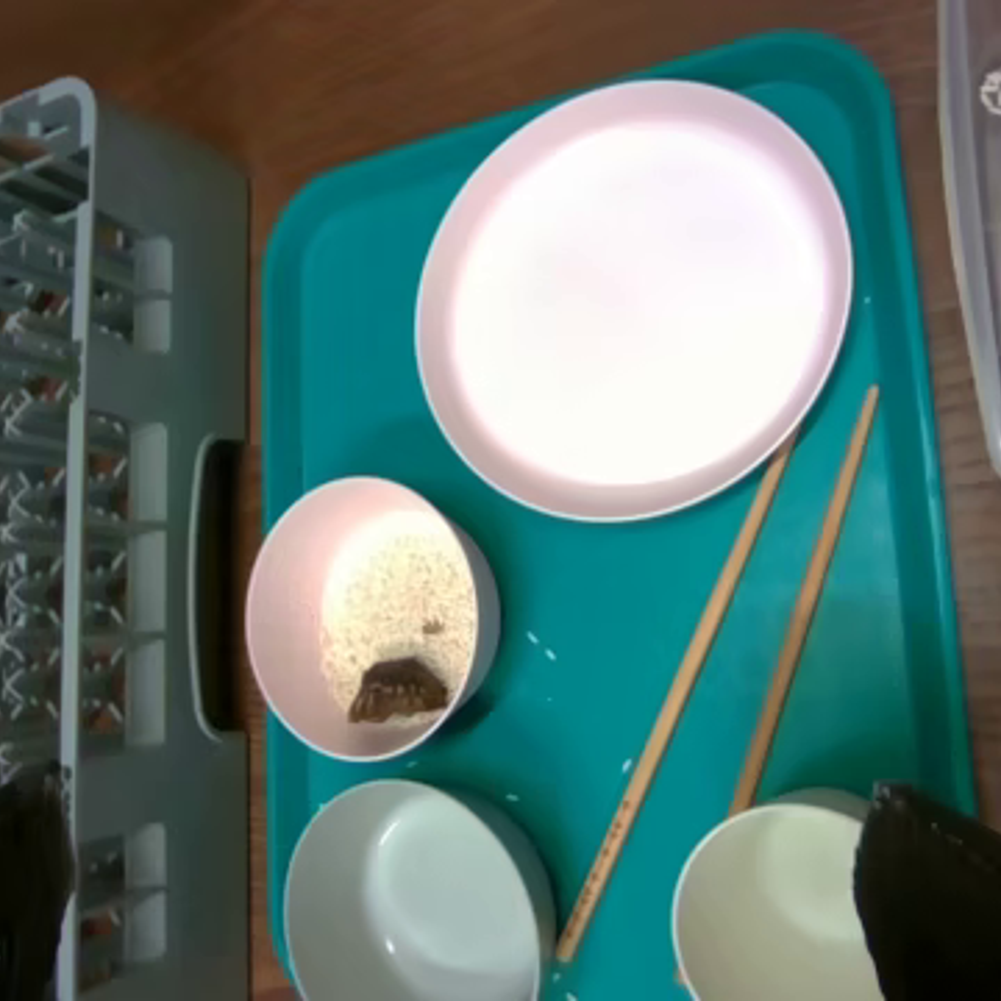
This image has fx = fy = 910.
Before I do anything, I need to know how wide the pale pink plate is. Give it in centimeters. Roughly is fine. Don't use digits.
eighteen centimetres
